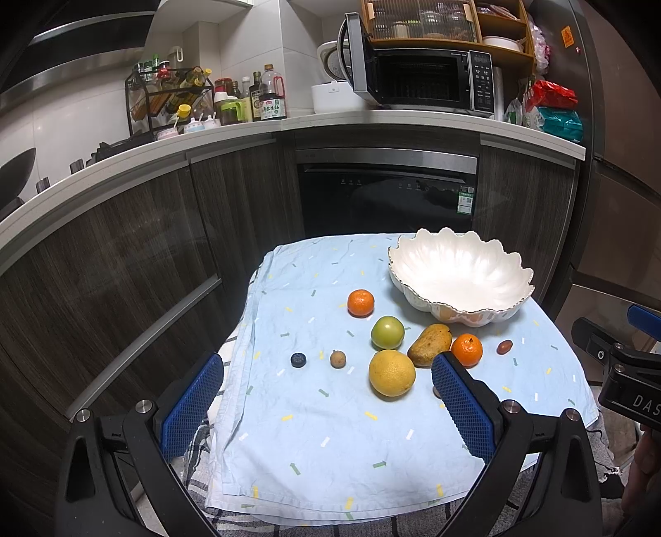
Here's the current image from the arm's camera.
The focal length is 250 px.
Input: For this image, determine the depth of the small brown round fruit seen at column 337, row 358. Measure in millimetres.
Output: Roughly 329 millimetres.
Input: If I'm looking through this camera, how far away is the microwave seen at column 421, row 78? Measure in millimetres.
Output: Roughly 637 millimetres.
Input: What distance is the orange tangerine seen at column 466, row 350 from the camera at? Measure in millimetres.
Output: Roughly 296 millimetres.
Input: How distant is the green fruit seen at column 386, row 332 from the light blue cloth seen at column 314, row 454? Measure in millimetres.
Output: Roughly 185 millimetres.
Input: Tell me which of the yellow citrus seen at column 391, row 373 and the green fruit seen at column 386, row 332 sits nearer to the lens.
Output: The yellow citrus.
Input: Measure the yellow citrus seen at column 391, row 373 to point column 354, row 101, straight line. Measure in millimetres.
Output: Roughly 969 millimetres.
